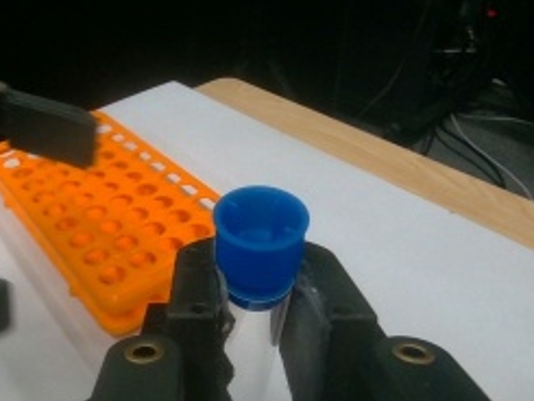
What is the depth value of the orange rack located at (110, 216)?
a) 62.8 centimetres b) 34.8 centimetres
b
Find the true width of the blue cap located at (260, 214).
1.3 centimetres.
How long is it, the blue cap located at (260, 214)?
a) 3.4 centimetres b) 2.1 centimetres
b
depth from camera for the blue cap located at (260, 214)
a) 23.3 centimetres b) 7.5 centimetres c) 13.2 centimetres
b
